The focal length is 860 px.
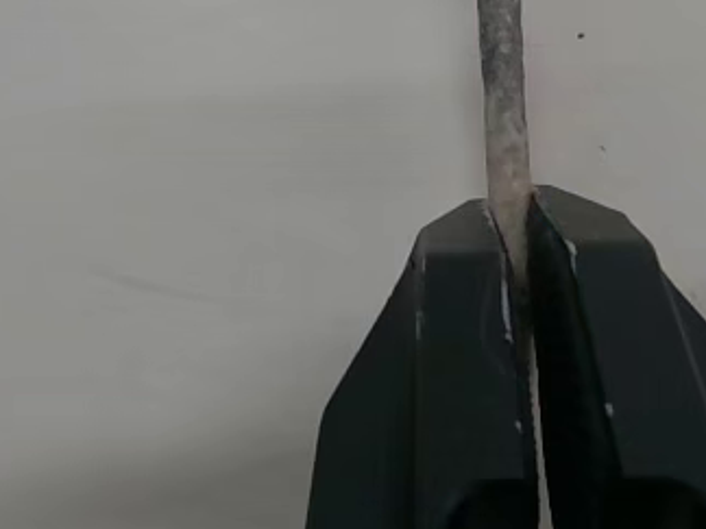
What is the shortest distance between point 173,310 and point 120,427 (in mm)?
15

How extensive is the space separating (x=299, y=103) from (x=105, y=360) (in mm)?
41

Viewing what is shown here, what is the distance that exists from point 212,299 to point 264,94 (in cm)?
2.9

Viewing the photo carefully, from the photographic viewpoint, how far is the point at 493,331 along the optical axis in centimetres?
7.0

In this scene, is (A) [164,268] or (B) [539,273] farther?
(A) [164,268]

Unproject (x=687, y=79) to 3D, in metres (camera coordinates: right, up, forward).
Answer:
(0.047, 0.026, 0.114)

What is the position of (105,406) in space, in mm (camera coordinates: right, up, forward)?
(-30, -17, 109)

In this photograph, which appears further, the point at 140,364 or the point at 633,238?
the point at 140,364

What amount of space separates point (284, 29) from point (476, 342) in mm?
66

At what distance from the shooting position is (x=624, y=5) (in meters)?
0.12

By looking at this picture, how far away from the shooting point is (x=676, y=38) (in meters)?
0.12

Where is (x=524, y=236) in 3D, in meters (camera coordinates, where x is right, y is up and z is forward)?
(0.020, 0.003, 0.097)

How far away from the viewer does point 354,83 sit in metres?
0.12

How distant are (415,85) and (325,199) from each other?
0.066ft

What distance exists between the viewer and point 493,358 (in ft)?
0.22

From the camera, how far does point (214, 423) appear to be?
0.11 metres

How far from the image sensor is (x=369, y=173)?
0.372ft

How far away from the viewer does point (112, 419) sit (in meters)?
0.11

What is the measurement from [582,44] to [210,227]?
0.06 meters

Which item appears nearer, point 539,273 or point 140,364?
point 539,273

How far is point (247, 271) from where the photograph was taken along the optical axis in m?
0.11
